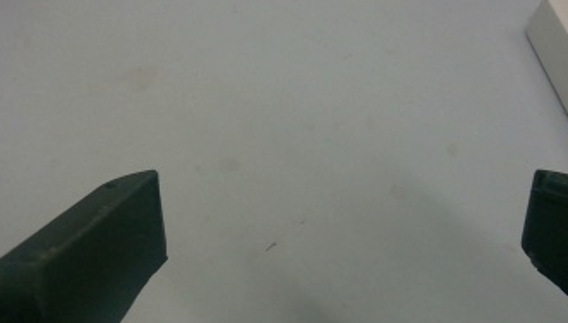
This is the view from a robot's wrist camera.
What distance is there between pixel 86,308 and pixel 268,23 (centimeters)? Format: JSON Answer: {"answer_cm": 22.9}
Distance, pixel 241,143 to pixel 392,167 (centimeters)? Format: JSON Answer: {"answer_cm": 8.4}
Now determine: pixel 86,308 or pixel 392,167, which is farther from the camera? Format: JSON Answer: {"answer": "pixel 392,167"}
Hey, which is nearer the camera, pixel 268,23 or pixel 186,215? Format: JSON Answer: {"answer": "pixel 186,215"}
How far away from the viewer does pixel 241,143 sit (centimeters)? Format: JSON Answer: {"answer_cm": 20.9}
what is distance of pixel 126,246 to the camera
I need it in centimeters. Format: JSON Answer: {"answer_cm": 7.8}
Please report the distance between the lens and pixel 256,313. I need it in centimeters. Format: JSON Answer: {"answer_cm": 16.3}
In the actual world, pixel 186,215 is how far from pixel 126,246 (centimeters)? Format: JSON Answer: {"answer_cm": 11.2}
